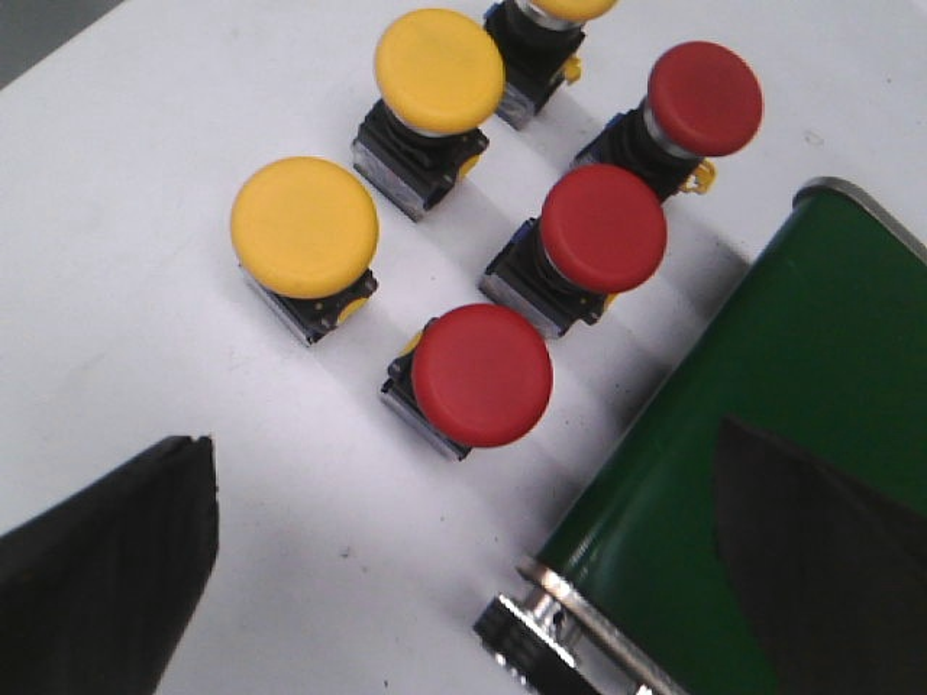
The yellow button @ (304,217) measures 3.7 cm across.
